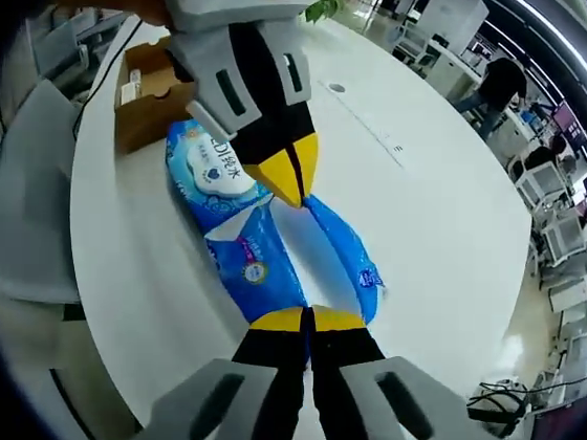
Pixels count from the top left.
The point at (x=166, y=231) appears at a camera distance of 240 millimetres.
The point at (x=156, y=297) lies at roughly 205 millimetres from the camera.
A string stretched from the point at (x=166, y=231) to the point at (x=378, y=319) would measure 285 millimetres.
